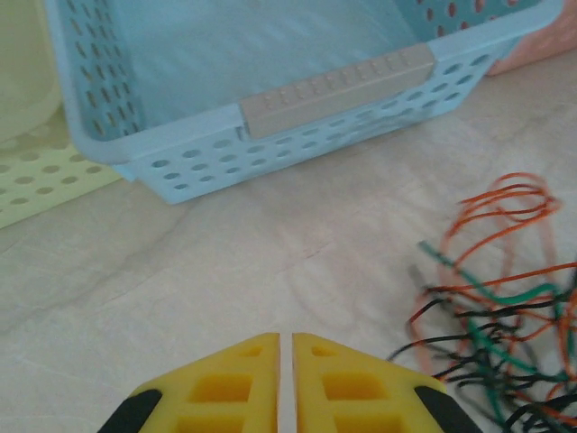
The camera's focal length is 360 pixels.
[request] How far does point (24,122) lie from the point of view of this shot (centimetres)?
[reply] Close to 14.0 cm.
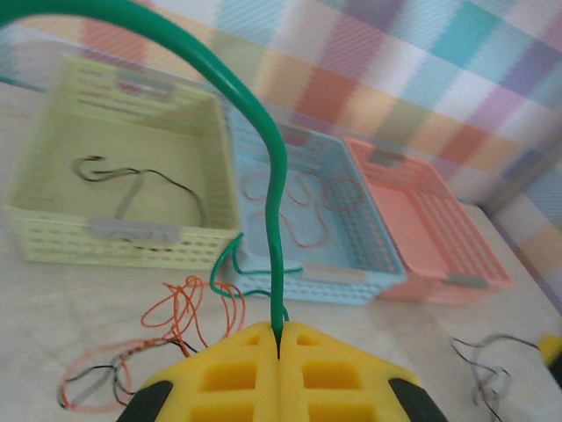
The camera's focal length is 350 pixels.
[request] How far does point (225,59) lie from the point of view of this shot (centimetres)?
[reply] Close to 54.7 cm.
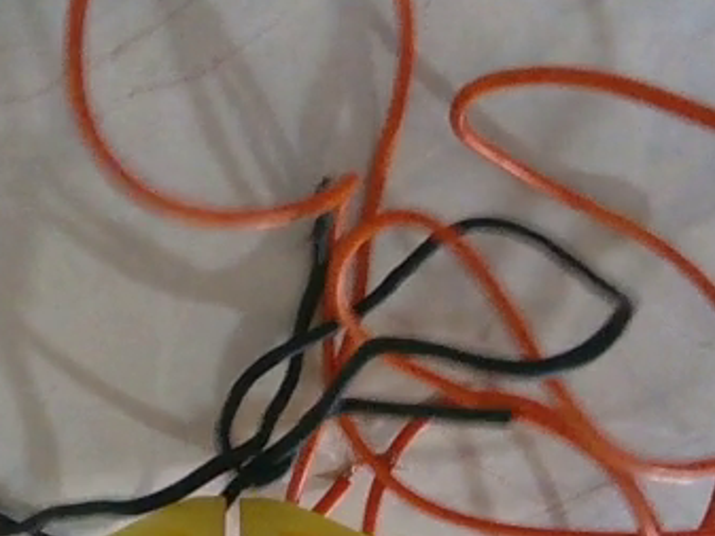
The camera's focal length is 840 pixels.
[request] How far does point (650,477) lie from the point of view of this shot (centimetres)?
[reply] Close to 12.5 cm.
